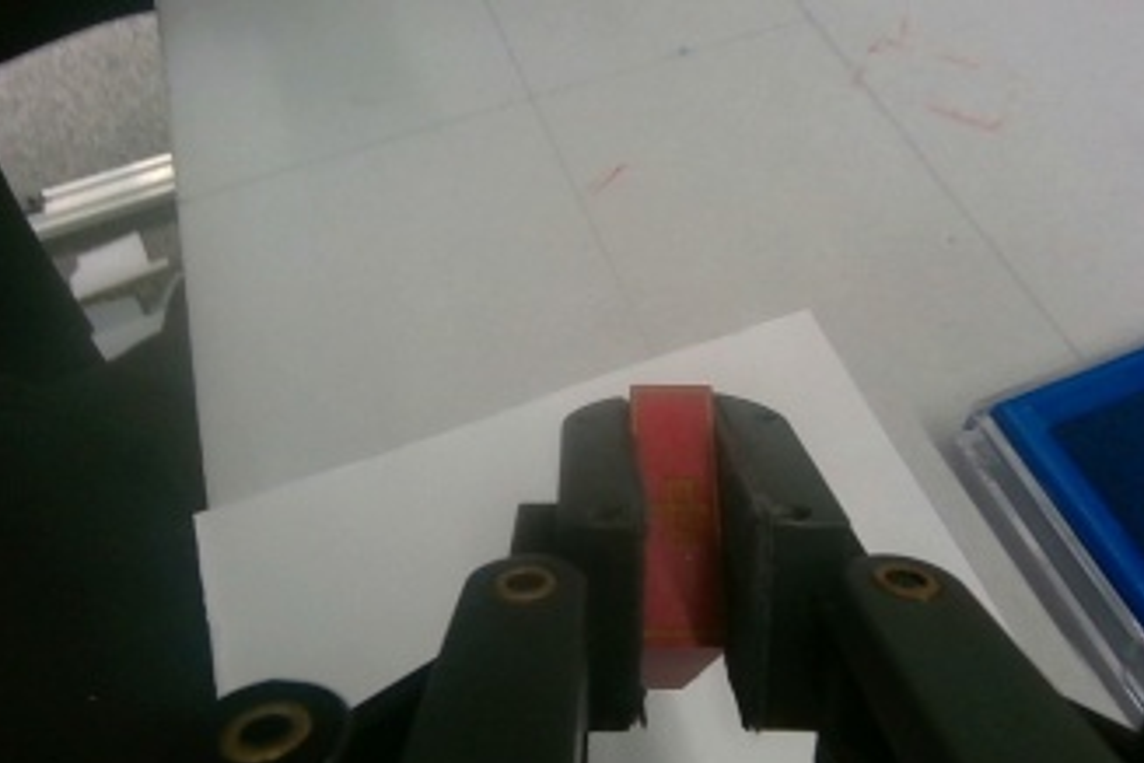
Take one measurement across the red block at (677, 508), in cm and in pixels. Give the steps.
True span ≈ 3.9 cm
Edge pixels: (671, 388), (686, 682)
Span in pixels = √((686 - 671)² + (682 - 388)²) = 294 px
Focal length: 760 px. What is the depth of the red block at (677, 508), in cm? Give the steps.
Distance = focal length · true span / span in pixels = 760 · 3.9 / 294 = 10.1 cm
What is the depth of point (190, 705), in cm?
15.3
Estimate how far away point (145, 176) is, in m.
1.085
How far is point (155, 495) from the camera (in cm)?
18.1
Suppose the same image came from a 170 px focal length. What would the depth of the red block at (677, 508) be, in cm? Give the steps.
Distance = focal length · true span / span in pixels = 170 · 3.9 / 294 = 2.3 cm
